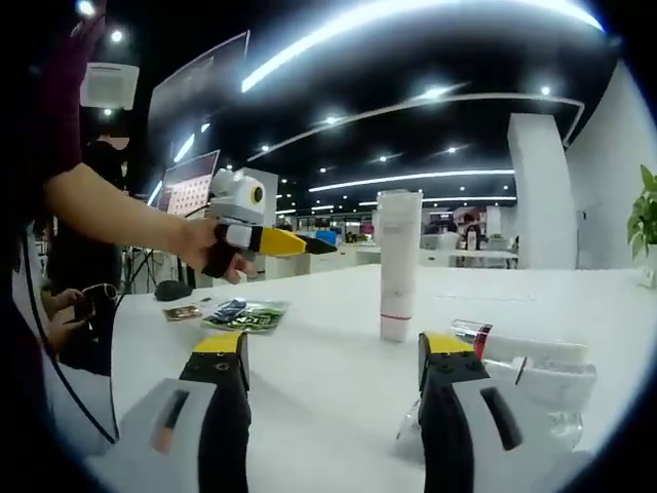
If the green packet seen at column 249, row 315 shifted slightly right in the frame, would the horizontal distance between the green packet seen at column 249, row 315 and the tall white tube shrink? Yes.
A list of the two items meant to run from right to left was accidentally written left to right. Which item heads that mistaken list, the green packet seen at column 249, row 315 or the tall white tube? The green packet.
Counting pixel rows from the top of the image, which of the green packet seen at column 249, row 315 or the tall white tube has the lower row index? The tall white tube.
